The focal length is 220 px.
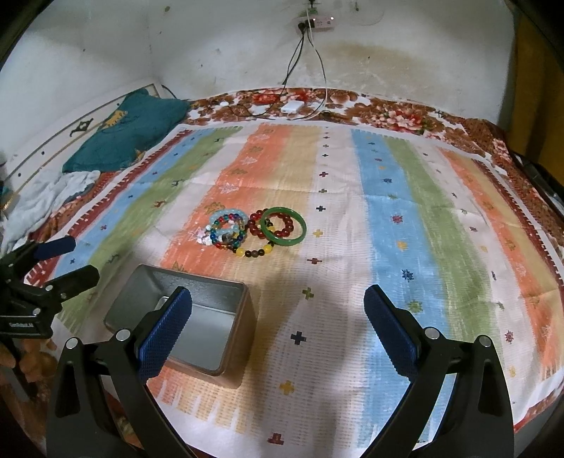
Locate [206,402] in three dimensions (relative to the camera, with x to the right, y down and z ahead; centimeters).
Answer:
(-7.6, 17.4, 15.8)

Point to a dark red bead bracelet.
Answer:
[273, 226]

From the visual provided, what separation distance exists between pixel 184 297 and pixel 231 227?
0.829ft

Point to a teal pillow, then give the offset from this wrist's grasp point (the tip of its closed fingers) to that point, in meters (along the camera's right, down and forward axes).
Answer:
(130, 133), offset (-0.574, -0.406, 0.485)

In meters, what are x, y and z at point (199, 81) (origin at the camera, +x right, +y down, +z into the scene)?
(-0.462, -0.846, 0.952)

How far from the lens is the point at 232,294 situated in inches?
8.20

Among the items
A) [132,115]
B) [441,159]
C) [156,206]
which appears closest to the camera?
[156,206]

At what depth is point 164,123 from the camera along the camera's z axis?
74.9 centimetres

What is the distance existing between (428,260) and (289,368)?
0.832ft

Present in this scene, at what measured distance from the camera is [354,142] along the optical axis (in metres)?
0.584

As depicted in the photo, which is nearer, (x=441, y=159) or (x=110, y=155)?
(x=441, y=159)

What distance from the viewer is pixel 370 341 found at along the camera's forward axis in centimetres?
20.1

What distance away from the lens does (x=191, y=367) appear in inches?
5.31

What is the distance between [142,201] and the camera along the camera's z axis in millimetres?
425

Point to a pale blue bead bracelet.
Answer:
(227, 212)

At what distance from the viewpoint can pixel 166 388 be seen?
164 mm

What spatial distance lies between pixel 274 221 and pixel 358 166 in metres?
0.266

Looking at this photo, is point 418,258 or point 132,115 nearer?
point 418,258

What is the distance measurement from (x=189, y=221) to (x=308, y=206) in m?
0.217

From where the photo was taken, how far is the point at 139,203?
421 mm

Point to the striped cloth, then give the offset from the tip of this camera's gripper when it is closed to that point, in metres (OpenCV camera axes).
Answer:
(405, 247), offset (0.193, -0.011, 0.170)
